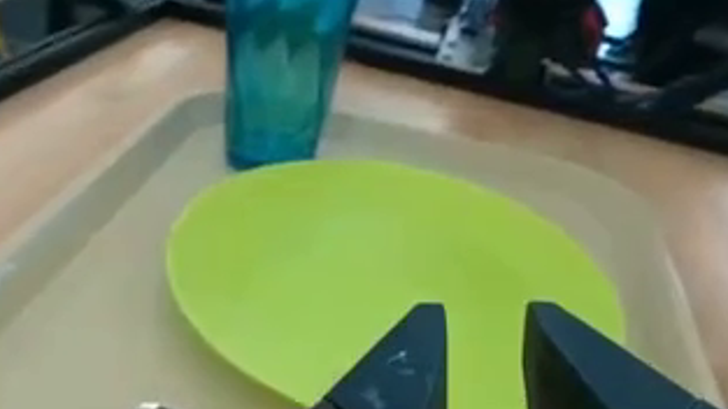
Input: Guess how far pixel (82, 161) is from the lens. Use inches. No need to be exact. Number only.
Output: 20
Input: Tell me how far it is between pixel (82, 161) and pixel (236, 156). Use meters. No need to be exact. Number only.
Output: 0.10
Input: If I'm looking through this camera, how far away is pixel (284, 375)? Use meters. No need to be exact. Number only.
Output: 0.32
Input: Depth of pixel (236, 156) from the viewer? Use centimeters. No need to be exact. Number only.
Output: 52
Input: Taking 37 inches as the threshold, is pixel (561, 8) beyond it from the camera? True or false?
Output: false
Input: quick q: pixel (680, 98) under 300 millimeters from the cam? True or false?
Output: false
